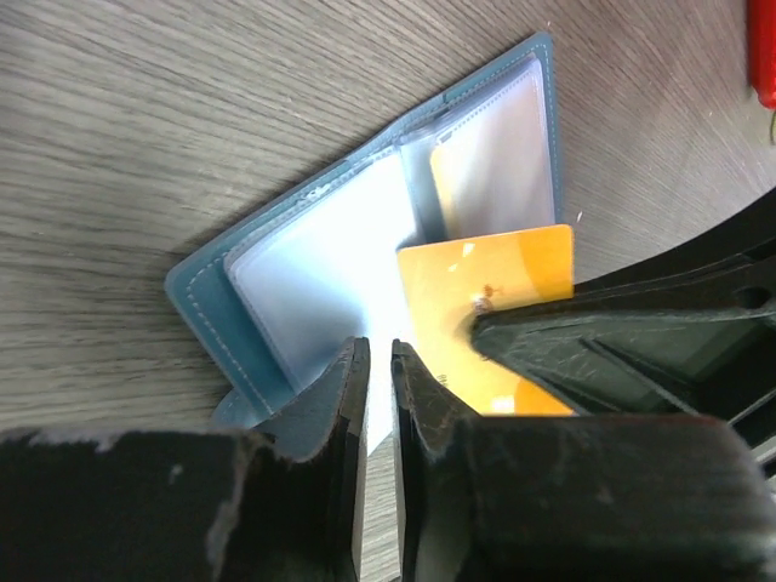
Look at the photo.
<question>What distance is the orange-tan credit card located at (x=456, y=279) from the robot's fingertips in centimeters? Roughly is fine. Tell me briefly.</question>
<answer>Measured from the fingertips, the orange-tan credit card located at (x=456, y=279) is 3 cm away.</answer>
